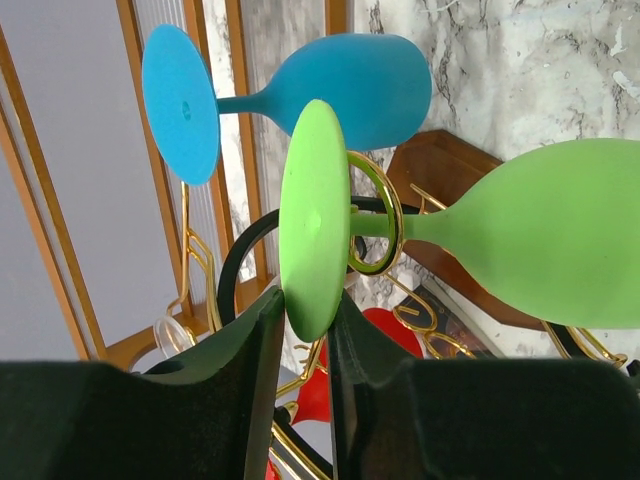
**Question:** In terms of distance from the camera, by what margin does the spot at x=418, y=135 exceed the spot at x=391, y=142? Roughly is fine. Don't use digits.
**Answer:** four inches

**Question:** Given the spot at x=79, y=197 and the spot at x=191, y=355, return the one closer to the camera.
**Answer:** the spot at x=191, y=355

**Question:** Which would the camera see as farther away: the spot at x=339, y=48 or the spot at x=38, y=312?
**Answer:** the spot at x=38, y=312

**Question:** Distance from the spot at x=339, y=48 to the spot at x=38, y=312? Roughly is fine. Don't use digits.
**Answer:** twenty-two inches

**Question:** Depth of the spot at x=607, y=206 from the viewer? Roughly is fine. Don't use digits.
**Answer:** five inches

